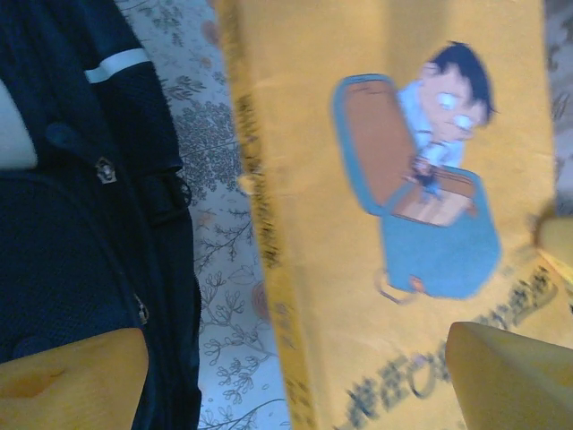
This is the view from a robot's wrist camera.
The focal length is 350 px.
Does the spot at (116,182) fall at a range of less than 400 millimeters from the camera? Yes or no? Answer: Yes
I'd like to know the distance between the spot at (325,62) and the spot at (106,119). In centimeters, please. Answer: 16.2
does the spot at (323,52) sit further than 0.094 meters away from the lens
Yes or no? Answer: Yes
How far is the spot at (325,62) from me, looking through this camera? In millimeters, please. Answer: 129
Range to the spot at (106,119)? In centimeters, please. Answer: 22.4
